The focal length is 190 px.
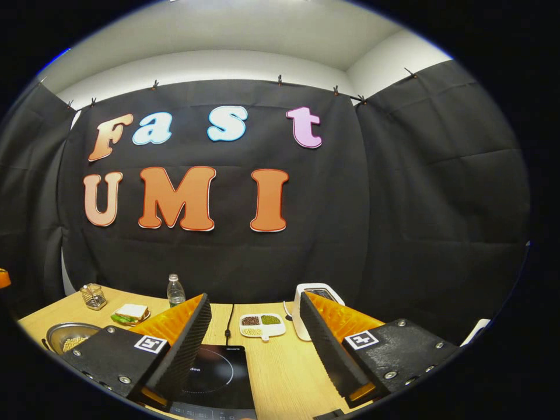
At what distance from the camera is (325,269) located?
34.47 inches

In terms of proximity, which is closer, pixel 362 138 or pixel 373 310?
pixel 373 310

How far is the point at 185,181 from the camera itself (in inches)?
28.37

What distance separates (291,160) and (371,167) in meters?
0.465

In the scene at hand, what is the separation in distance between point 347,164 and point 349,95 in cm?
63.3

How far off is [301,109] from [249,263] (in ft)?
3.010

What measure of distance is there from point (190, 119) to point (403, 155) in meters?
1.053

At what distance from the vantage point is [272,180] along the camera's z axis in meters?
0.818

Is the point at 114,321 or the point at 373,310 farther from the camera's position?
the point at 373,310

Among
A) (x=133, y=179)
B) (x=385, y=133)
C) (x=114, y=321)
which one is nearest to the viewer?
(x=114, y=321)

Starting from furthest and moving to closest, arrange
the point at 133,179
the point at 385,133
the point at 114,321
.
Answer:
the point at 385,133 > the point at 133,179 > the point at 114,321

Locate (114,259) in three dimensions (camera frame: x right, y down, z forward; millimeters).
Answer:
(-812, 281, 623)

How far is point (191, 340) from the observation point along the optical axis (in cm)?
7.4

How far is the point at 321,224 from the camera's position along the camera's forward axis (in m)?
0.879

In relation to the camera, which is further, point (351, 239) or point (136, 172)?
point (351, 239)

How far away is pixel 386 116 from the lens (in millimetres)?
786

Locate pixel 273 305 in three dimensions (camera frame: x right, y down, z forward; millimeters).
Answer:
(-14, 468, 718)

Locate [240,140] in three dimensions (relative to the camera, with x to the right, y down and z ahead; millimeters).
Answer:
(-170, -360, 790)

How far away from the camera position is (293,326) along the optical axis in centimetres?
54.4

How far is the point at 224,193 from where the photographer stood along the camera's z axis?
30.21 inches

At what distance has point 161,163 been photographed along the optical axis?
2.305 ft

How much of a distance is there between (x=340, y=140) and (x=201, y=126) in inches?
28.31

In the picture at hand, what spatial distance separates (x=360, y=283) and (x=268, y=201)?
2.380ft
